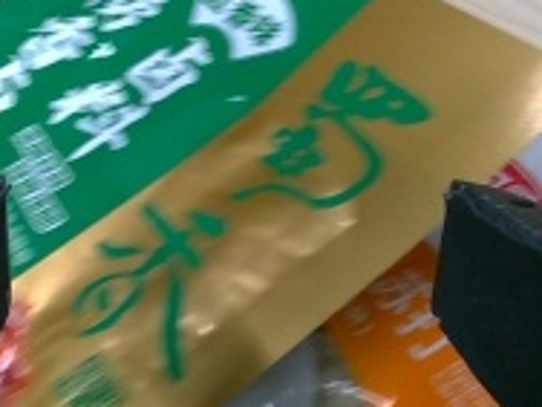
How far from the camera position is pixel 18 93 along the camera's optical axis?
18.4 centimetres

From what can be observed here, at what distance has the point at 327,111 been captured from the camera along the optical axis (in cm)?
16.1

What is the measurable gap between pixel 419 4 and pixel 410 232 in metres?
0.065

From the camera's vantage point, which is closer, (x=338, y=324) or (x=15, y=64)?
(x=338, y=324)

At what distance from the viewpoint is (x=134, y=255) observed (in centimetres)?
15.5

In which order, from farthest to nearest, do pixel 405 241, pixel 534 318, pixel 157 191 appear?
pixel 157 191 > pixel 405 241 > pixel 534 318

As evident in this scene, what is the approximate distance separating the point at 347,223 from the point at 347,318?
29 mm

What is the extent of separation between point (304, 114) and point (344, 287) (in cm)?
4.7

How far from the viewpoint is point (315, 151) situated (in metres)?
0.156

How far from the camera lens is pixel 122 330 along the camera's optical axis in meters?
0.146

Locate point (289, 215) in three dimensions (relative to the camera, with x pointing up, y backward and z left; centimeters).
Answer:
(-0.3, -15.0, -0.4)

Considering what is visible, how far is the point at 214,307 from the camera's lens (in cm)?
14.4

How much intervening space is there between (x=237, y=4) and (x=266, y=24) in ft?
0.045

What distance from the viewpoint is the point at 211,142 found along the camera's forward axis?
6.52 inches

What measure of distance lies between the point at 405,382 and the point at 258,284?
3.9cm

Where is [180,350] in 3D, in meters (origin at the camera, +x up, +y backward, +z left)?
(-0.033, -0.141, 0.021)

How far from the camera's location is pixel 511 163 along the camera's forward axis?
0.184 metres

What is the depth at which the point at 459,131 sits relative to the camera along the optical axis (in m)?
0.150

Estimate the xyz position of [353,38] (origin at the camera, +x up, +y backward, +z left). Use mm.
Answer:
(44, -170, -21)

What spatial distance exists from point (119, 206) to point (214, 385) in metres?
0.053

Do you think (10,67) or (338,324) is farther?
(10,67)

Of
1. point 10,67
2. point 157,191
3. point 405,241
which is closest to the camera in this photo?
point 405,241

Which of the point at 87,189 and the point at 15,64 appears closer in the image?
the point at 87,189
